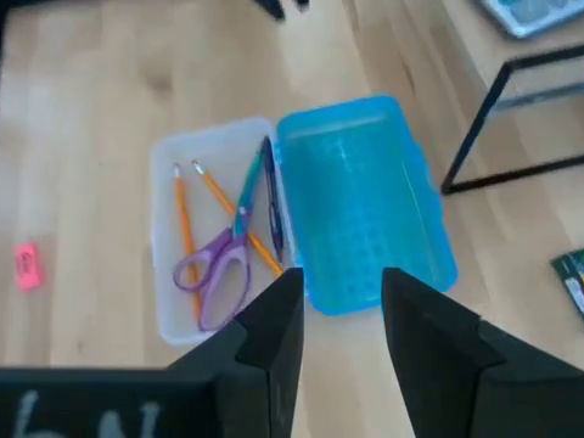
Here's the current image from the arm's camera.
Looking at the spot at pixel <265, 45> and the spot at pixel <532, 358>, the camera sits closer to the spot at pixel <532, 358>.
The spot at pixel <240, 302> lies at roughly 37.9 cm from the camera.
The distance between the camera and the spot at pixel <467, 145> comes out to 32.7 cm.
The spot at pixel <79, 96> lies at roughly 50.2 cm from the camera.
